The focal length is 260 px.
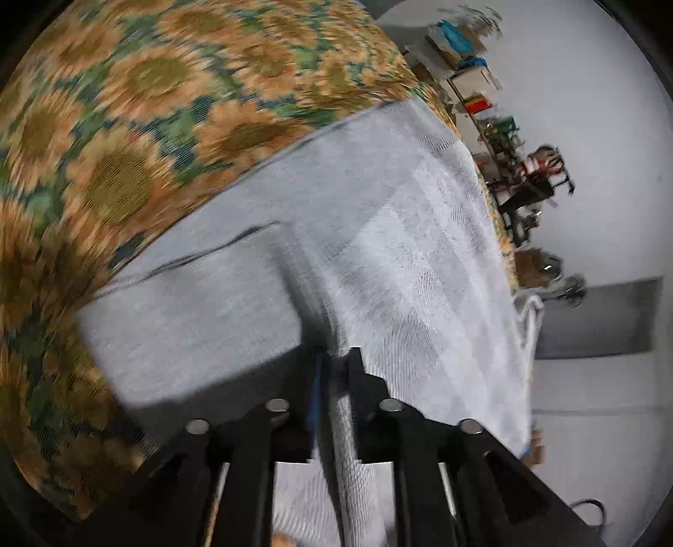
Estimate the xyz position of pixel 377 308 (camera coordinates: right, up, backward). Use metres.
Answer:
(0.024, -0.012, -0.148)

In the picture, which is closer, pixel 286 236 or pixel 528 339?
pixel 286 236

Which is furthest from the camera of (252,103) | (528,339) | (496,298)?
(528,339)

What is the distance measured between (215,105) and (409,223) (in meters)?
0.159

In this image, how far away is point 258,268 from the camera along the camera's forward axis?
11.4cm

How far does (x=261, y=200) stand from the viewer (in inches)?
4.66

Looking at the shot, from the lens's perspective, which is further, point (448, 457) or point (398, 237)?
point (398, 237)

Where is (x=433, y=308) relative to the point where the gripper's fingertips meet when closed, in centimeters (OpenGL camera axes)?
(7.5, 2.0, -5.5)

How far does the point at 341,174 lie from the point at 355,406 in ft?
0.422

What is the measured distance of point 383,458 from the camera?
0.219 ft

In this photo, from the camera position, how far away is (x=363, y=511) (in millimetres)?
117

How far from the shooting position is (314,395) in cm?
8.3

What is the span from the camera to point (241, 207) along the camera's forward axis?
113mm

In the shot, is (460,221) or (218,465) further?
(460,221)

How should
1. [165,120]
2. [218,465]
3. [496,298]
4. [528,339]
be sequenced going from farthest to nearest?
[528,339] > [496,298] > [165,120] > [218,465]

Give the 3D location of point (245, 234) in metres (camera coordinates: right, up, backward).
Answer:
(-0.041, 0.025, -0.113)

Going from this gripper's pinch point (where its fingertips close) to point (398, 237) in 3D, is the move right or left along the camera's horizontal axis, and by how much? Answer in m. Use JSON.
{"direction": "right", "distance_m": 0.044}

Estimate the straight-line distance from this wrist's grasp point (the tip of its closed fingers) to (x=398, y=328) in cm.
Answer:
4.9

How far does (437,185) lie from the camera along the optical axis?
0.210 metres

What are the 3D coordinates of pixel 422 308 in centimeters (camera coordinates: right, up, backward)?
(6.1, -1.4, -17.5)

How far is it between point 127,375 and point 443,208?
251 millimetres

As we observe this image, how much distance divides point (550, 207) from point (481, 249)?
8.533 ft

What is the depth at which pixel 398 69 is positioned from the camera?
0.292 metres

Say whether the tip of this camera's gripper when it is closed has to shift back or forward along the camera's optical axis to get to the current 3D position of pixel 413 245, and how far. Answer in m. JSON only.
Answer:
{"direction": "forward", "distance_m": 0.050}

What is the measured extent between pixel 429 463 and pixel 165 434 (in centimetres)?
9.9

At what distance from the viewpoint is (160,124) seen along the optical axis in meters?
0.103

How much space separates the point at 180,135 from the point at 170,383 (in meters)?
0.134
